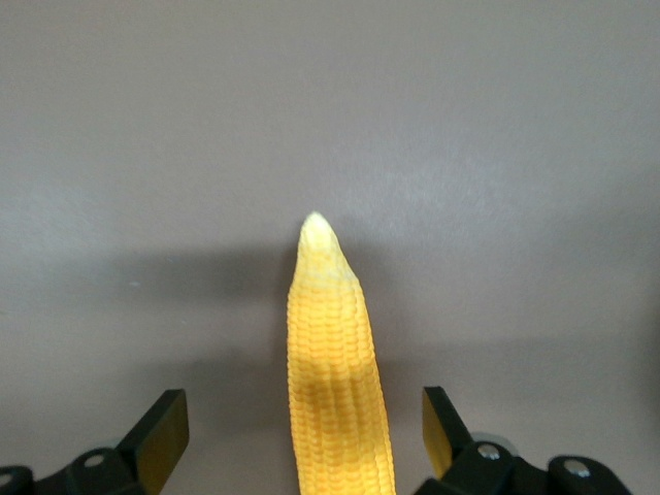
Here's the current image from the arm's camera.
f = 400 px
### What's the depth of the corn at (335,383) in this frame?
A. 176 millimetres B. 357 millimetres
A. 176 millimetres

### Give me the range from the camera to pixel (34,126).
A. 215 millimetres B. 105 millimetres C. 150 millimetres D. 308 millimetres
A. 215 millimetres

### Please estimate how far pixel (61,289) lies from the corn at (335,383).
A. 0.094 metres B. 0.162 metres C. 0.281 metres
B. 0.162 metres

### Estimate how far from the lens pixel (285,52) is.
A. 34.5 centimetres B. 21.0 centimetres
B. 21.0 centimetres

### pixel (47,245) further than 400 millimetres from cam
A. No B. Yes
A. No

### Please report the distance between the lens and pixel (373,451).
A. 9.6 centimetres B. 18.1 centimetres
B. 18.1 centimetres

